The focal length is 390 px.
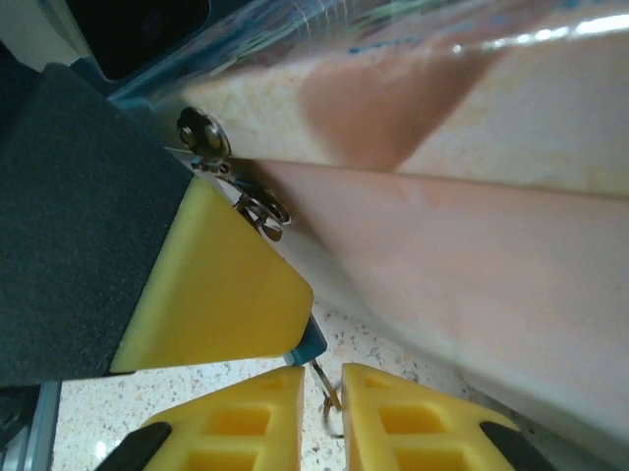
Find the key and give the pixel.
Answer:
(325,385)

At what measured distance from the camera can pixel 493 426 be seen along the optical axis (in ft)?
0.202

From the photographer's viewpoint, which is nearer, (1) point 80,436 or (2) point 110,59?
(2) point 110,59

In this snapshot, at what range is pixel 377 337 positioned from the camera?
16.2cm

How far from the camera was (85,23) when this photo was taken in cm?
9.7

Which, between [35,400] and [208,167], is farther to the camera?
[35,400]

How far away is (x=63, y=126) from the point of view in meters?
0.067

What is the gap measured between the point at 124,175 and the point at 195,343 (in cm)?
3.2

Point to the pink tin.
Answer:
(472, 285)

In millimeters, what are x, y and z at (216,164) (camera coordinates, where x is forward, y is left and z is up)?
(80, 21, 16)

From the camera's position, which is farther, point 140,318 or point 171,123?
point 171,123

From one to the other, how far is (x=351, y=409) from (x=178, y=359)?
3.2 cm

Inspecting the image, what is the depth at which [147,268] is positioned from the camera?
64mm

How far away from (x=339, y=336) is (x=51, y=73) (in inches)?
5.57

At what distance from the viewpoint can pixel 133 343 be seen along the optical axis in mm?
62

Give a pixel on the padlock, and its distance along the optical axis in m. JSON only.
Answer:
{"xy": [308, 340], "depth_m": 0.088}

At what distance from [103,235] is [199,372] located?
0.176 metres

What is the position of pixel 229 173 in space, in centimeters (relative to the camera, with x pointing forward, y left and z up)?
(8.9, 2.0, 1.5)

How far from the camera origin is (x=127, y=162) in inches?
2.66

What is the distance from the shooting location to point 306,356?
8.7 cm
